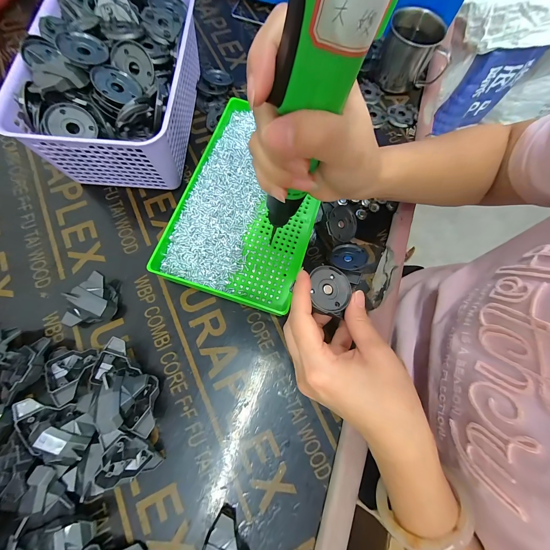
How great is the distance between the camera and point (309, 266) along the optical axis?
0.948 feet

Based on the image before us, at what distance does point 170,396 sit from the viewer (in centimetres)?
24.4

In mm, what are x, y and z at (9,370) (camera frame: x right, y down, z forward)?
(-258, 93, 233)

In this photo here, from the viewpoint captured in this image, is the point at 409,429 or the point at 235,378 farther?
the point at 235,378

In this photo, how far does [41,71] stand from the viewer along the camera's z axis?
0.226 meters

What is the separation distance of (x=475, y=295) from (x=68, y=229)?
0.458 meters

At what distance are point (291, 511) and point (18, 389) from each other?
10.86 inches

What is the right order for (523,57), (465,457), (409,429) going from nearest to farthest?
(409,429) < (465,457) < (523,57)

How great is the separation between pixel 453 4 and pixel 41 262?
0.661m

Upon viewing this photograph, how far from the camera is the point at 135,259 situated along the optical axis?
284 mm

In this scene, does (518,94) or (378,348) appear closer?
(378,348)

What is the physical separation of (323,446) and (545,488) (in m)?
0.154

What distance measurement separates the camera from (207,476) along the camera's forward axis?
228mm

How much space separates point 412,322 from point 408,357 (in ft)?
0.158

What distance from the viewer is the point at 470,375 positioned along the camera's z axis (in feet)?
0.679

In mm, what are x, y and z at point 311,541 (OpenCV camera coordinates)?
(33, 242, 218)

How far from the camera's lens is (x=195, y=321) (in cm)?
26.5

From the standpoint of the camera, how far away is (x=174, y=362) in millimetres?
253

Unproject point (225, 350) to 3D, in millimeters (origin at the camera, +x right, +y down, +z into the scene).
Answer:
(-53, 81, 259)

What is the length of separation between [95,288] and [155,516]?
221 mm

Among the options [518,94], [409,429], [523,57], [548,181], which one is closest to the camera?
[409,429]

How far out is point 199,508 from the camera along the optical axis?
0.727 ft

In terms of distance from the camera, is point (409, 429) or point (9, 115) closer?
point (409, 429)
